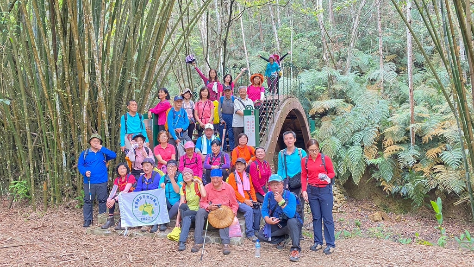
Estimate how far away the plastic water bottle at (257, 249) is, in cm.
354.7
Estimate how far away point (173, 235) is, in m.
3.860
